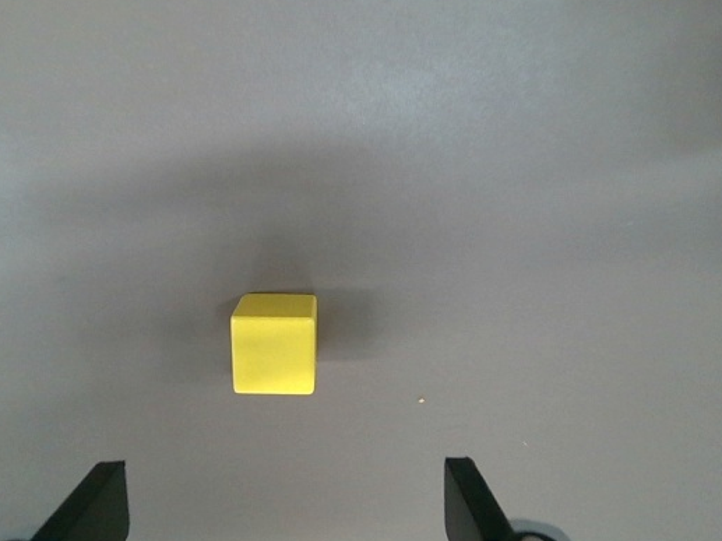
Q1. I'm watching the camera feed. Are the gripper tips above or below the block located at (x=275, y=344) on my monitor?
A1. below

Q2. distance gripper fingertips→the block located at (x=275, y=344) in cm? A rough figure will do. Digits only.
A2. 16

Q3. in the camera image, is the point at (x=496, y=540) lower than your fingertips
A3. yes

